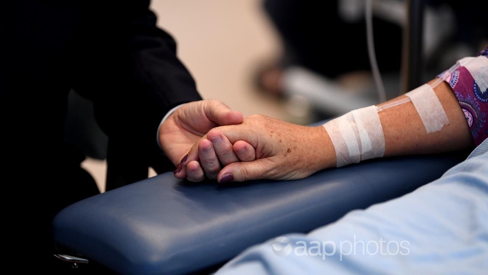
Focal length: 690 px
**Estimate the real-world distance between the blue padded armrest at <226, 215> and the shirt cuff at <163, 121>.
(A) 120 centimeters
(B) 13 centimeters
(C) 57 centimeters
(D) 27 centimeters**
(D) 27 centimeters

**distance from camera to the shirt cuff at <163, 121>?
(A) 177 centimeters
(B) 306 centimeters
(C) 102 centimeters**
(C) 102 centimeters

